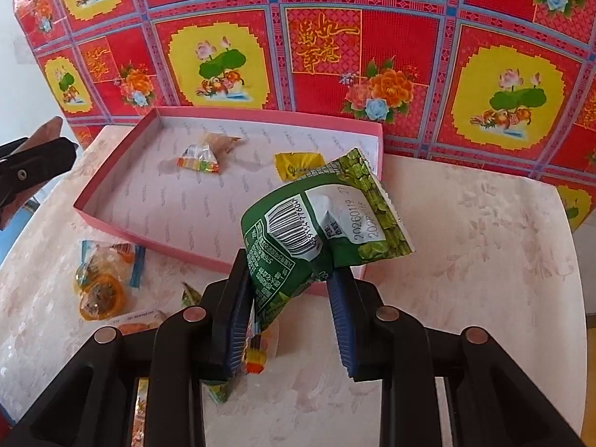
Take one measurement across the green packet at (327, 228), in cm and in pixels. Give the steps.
Actual size ≈ 5.5 cm
Endpoints: (249, 270), (388, 197)
Size in pixels = √((388 - 249)² + (270 - 197)²) = 157 px
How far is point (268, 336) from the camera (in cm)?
15.8
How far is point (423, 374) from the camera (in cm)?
5.3
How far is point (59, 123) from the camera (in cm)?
13.1
